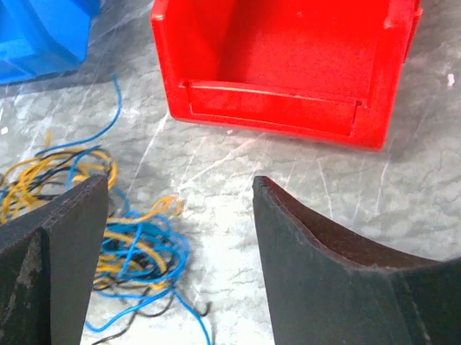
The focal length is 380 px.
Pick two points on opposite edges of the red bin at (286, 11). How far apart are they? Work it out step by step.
Physical size ≈ 12.2 cm
Opposite edges: (154, 2), (410, 41)
Size in pixels = sqrt((410 - 154)^2 + (41 - 2)^2) = 259 px
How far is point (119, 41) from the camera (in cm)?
30.4
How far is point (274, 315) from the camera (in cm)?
10.7
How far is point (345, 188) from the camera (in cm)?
21.4
